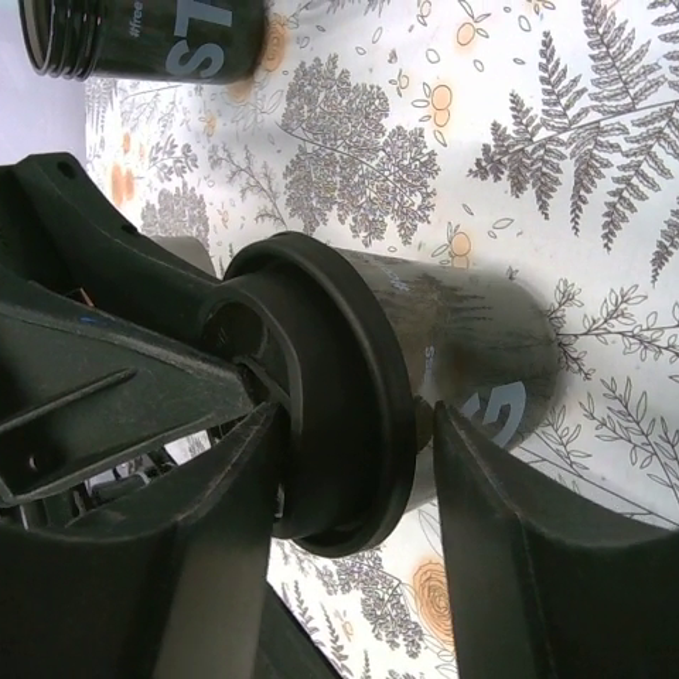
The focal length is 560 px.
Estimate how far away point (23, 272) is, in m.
0.19
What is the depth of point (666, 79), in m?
0.16
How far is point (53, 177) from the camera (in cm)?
19.8
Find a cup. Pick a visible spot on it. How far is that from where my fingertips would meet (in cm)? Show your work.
Where the fingertips would meet: at (358, 417), depth ~ 14.9 cm
Cup: at (183, 41), depth ~ 28.7 cm
Ahead = object depth - fingertip depth = 28.7 - 14.9 = 13.8 cm
Right of the fingertips ~ -9.3 cm
Down from the fingertips ~ -17.8 cm
Straight-line distance = sqrt(ahead**2 + right**2 + down**2) = sqrt(13.8**2 + (-9.3)**2 + (-17.8)**2) = 24.4 cm
